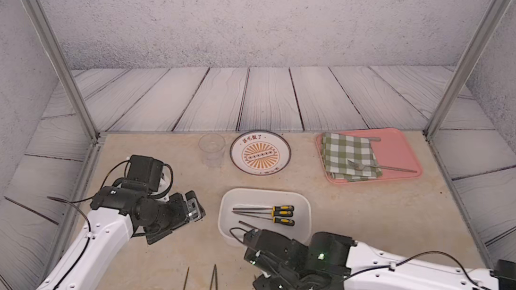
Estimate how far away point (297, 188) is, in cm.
109.3
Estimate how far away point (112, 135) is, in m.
1.250
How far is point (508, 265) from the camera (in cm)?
44.4
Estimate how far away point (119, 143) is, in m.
1.227
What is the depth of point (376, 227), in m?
1.003
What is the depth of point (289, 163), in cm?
113.7
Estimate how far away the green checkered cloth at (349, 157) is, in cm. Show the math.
Edge pixels: (322, 157), (376, 157)
Actual span ≈ 17.6 cm
Apparent span = 376 − 322 = 54 px
Focal length ≈ 360 px
Distance = focal length × actual span ÷ apparent span = 360 × 17.6 ÷ 54 = 117.3 cm
